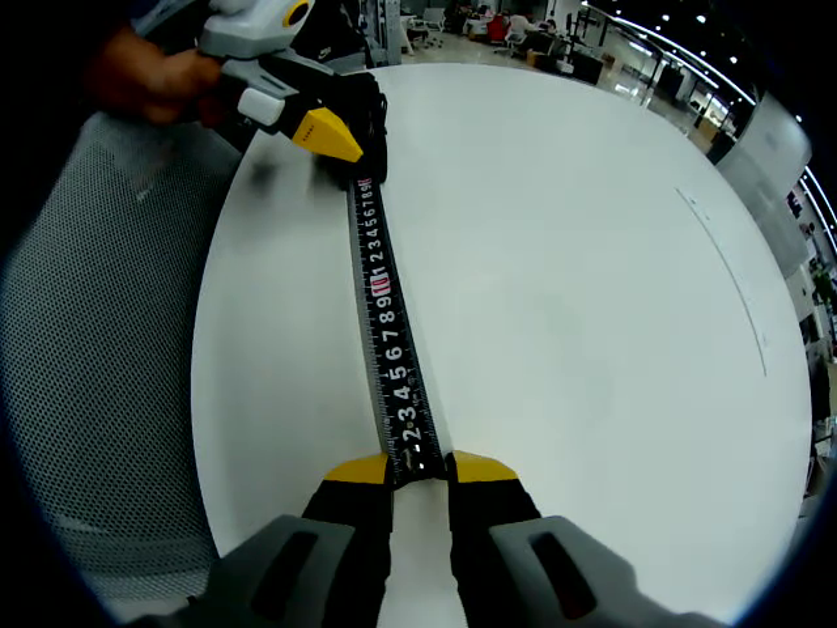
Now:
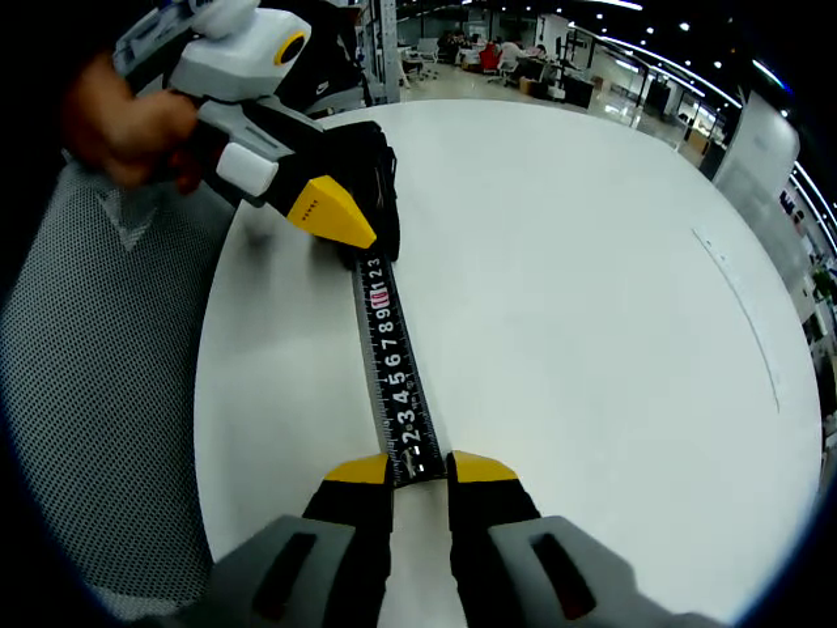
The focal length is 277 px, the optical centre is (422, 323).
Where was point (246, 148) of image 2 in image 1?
[260, 91]
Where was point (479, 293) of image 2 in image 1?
[457, 215]
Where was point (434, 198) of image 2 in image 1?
[426, 142]
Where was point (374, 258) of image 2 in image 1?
[366, 185]
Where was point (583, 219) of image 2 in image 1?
[566, 167]
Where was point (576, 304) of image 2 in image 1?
[549, 231]
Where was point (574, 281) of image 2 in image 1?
[550, 214]
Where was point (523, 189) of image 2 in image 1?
[511, 139]
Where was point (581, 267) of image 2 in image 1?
[558, 204]
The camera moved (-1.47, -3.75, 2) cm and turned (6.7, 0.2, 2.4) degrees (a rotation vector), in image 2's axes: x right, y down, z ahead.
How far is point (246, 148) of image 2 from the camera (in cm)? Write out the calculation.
Match in image 1: (260, 91)
Lens distortion: too large to triangulate
Depth ~ 9.4 cm
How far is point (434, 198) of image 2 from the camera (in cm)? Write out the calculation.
Match in image 1: (426, 142)
Lens distortion: too large to triangulate
Depth ~ 23.0 cm
